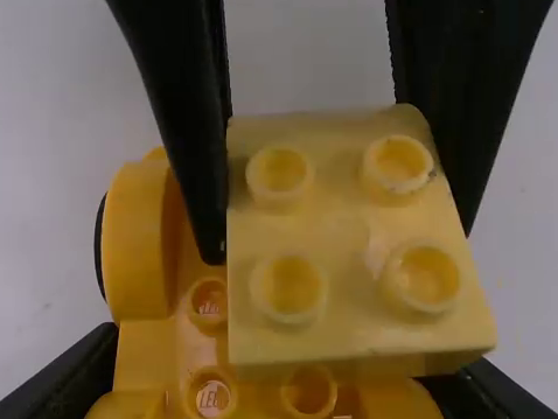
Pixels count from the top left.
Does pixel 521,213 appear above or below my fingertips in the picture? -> In the picture, pixel 521,213 is above the fingertips.
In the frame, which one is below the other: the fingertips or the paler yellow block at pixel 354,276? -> In the frame, the fingertips are below the paler yellow block at pixel 354,276.
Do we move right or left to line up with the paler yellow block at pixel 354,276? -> Looks like right.
